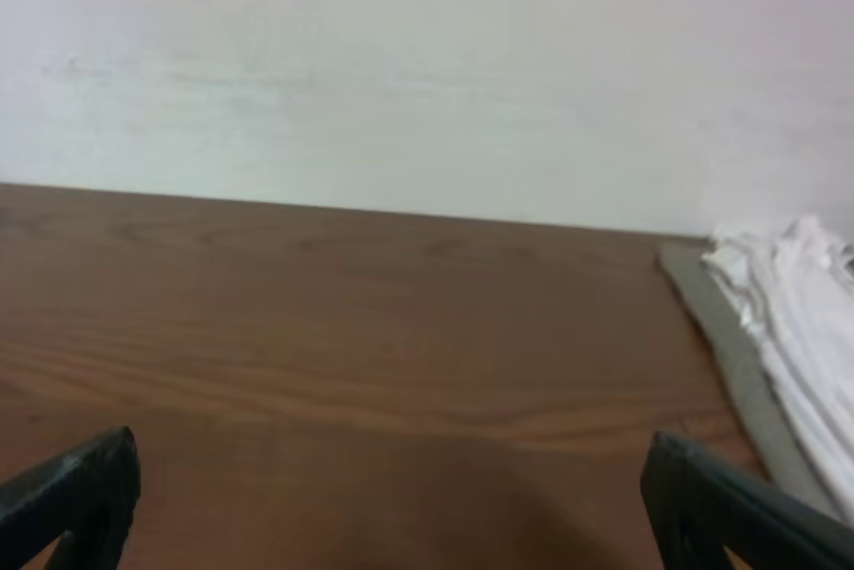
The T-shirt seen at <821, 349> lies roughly 430 millimeters from the fingertips.
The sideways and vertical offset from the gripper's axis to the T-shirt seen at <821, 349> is 321 millimeters right and 131 millimeters down.
